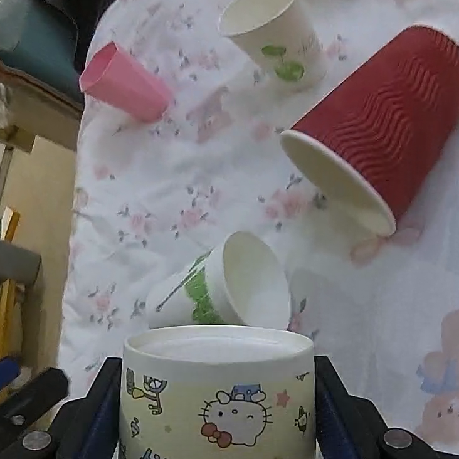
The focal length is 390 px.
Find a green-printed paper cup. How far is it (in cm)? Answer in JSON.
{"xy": [237, 284], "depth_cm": 22.3}
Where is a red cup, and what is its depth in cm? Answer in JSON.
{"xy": [374, 140], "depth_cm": 17.2}
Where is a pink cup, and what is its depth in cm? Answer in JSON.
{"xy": [112, 78], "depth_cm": 35.3}
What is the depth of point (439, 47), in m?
0.169
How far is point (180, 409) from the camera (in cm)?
8.6
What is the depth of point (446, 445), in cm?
16.4
